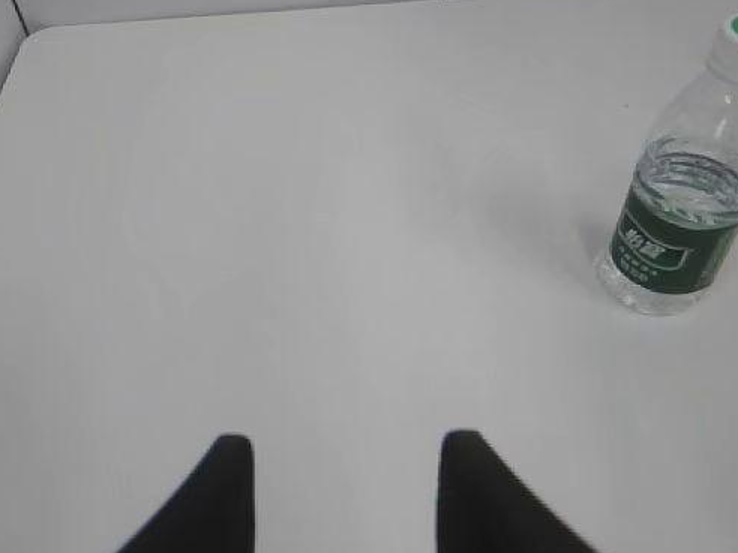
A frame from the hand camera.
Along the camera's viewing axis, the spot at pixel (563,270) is 0.476 meters out.
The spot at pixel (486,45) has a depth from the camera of 0.655 meters.
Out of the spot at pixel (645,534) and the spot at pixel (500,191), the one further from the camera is the spot at pixel (500,191).
